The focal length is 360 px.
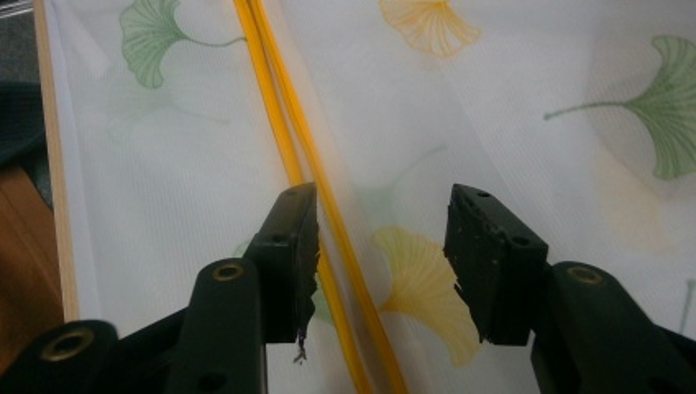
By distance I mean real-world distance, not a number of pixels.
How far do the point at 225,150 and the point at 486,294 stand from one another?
0.134 m

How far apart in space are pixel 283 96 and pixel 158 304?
0.110 metres

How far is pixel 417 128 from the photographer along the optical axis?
16.5 centimetres

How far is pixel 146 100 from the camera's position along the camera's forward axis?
17.5cm

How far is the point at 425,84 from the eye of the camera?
16.9 centimetres

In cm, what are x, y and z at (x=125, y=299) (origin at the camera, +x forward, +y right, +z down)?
(15.4, -9.7, 4.5)

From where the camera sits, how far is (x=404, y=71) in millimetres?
171

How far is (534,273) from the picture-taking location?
0.071 meters

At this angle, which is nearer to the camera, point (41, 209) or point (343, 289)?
point (343, 289)

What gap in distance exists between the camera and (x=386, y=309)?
0.483 feet

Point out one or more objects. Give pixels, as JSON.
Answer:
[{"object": "zipper", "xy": [312, 179]}]

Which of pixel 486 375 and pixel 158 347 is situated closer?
pixel 158 347

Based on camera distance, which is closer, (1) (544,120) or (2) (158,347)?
(2) (158,347)

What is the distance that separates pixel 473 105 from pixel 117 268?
17.7 centimetres

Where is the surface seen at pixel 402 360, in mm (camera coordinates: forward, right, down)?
(143, 22, 66)

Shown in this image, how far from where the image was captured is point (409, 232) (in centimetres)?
15.3

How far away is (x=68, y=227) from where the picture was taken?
0.543 feet

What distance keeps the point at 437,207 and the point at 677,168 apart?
10.4 cm
